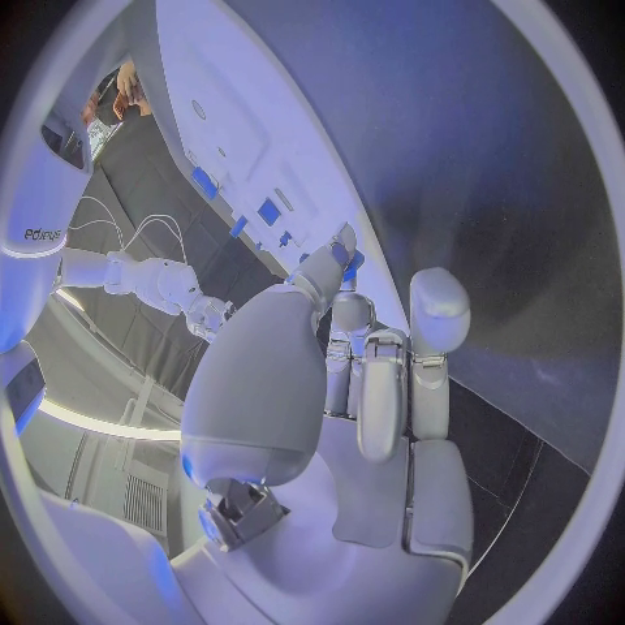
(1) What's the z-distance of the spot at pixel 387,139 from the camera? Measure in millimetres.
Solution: 69 mm
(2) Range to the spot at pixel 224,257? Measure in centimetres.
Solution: 107.2 cm
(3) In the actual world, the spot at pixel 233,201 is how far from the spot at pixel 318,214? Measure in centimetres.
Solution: 25.5 cm
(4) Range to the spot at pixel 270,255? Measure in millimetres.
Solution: 512 mm
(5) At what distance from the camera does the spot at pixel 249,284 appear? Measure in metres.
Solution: 1.254 m
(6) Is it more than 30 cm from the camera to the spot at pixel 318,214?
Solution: Nope
